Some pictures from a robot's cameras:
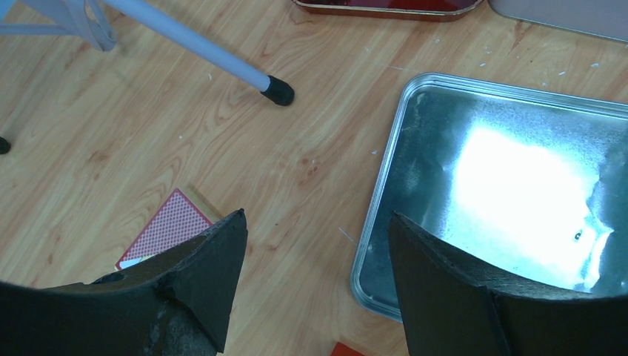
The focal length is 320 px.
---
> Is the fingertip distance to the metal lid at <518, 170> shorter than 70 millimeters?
no
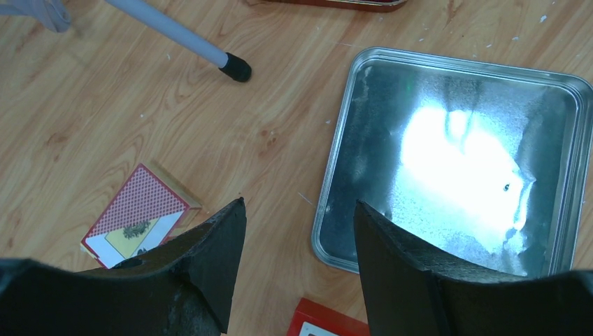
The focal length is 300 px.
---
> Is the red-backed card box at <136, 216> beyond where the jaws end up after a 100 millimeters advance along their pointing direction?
no
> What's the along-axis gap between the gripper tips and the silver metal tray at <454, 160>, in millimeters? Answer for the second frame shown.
79 millimeters
